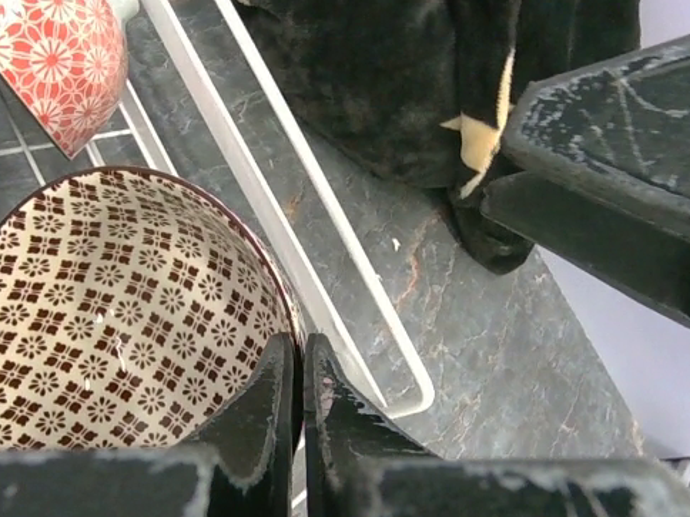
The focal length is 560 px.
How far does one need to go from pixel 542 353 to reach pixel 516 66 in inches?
10.14

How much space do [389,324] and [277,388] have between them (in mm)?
91

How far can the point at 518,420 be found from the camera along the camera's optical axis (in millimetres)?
431

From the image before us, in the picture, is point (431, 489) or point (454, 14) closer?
point (431, 489)

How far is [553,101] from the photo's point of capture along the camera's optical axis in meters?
0.096

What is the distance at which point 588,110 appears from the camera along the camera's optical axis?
0.310 ft

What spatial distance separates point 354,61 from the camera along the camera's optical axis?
33.3 centimetres

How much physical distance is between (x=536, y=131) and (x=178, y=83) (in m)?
0.313

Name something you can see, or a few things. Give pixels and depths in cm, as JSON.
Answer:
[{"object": "brown-and-cream patterned bowl", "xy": [116, 312], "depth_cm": 17.6}]

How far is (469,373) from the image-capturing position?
16.53 inches

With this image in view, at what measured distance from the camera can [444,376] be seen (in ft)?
1.318

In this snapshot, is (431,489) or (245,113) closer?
(431,489)

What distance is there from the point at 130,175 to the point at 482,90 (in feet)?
0.781

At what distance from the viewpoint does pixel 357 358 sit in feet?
0.702

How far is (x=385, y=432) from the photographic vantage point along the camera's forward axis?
84 millimetres

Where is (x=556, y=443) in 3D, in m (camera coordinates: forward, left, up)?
(0.449, -0.169, -0.148)

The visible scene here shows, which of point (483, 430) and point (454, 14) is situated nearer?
point (454, 14)

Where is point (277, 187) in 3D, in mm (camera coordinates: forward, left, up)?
(376, 46, 48)
